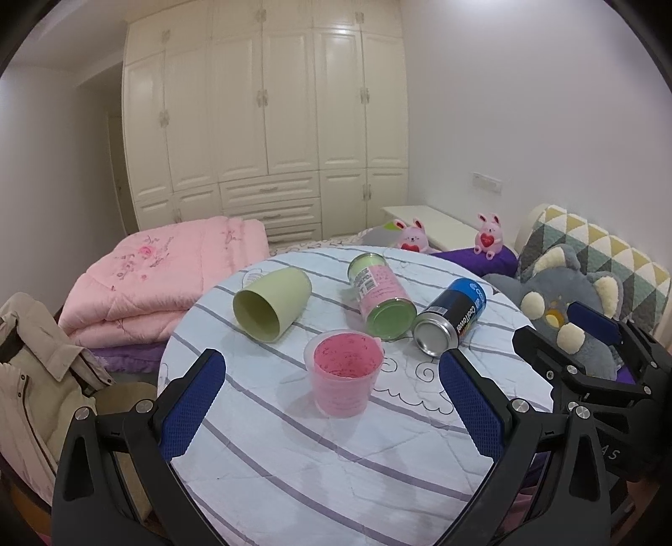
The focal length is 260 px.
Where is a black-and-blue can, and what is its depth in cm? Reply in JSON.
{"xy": [439, 329], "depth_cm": 26.4}
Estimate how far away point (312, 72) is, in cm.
151.4
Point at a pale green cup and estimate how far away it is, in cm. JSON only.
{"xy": [269, 290], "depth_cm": 31.1}
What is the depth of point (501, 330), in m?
0.308
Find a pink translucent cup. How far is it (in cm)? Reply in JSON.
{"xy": [344, 360], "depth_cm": 24.3}
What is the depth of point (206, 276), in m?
0.859
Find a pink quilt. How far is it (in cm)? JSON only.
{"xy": [134, 296], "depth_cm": 69.3}
